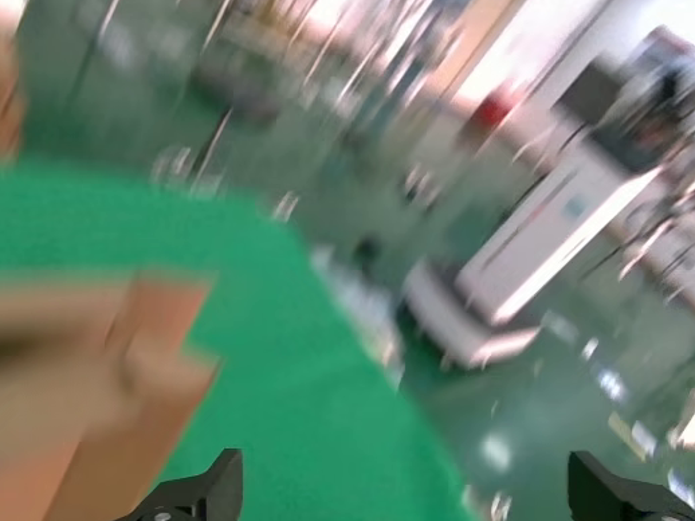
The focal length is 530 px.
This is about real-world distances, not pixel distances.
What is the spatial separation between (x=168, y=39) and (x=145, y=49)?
1.209 feet

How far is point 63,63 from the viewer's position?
98.66 inches

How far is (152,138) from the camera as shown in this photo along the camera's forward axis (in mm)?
2456

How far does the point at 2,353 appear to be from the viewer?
0.802ft

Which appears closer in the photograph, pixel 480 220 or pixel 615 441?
pixel 615 441

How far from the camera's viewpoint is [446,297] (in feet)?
7.321

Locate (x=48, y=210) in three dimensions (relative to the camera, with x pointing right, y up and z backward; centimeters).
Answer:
(-37.2, 6.3, -66.3)

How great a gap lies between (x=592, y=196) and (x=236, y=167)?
165.7 cm

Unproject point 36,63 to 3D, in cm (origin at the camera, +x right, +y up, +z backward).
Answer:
(-140.3, 89.0, -238.5)

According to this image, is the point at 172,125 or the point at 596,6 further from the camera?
the point at 596,6

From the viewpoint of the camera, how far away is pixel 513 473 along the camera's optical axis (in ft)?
6.786

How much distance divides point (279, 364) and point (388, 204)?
276.6 cm

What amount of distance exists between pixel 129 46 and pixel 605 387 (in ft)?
11.558

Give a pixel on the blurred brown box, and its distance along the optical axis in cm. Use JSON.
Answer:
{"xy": [42, 384], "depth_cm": 23.9}

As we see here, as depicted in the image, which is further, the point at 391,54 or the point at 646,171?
the point at 391,54

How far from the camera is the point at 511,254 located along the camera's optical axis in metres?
2.279

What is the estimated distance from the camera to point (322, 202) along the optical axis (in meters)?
2.888

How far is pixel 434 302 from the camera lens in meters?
2.223
